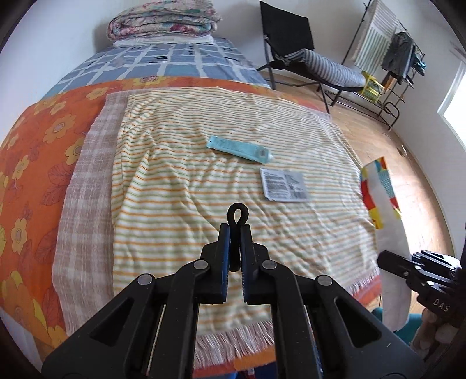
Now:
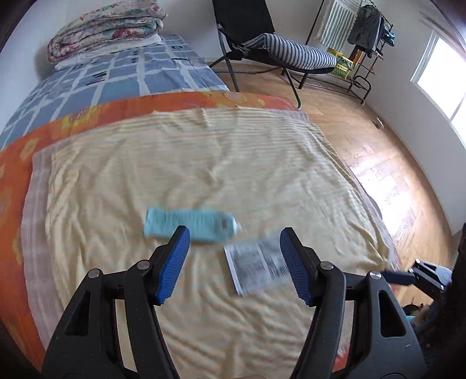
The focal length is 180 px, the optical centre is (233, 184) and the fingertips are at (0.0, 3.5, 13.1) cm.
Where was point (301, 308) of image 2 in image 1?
[312, 229]
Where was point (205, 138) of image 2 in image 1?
[253, 110]
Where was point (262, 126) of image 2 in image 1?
[294, 114]
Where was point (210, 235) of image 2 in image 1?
[252, 156]
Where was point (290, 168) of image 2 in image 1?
[311, 142]
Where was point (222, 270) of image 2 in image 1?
[256, 181]
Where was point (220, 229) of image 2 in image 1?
[259, 155]
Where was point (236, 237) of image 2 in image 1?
[269, 165]
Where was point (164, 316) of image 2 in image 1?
[207, 200]
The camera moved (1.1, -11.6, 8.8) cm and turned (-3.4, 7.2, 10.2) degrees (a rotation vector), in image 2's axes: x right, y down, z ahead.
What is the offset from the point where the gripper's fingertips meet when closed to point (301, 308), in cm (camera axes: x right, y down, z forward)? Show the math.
In image 1: (312, 229)
Lens distortion: too large to triangulate
Estimated depth: about 16.7 cm
Right of the camera: about 8.1 cm
Down from the camera: about 15.0 cm
Offset = (right, down, depth) - fingertips = (8.1, 15.0, 16.7) - (0.0, 3.5, 13.1) = (8.1, 11.5, 3.6) cm
Between the fingers? no
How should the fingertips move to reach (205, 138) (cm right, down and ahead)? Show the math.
In image 1: (253, 110)
Lens distortion: too large to triangulate
Estimated depth: about 28.7 cm
Right of the camera: about -4.6 cm
Down from the camera: about -7.5 cm
Offset = (right, down, depth) - fingertips = (-4.6, -7.5, 28.7) - (0.0, 3.5, 13.1) = (-4.6, -11.0, 15.6) cm
Between the fingers? no
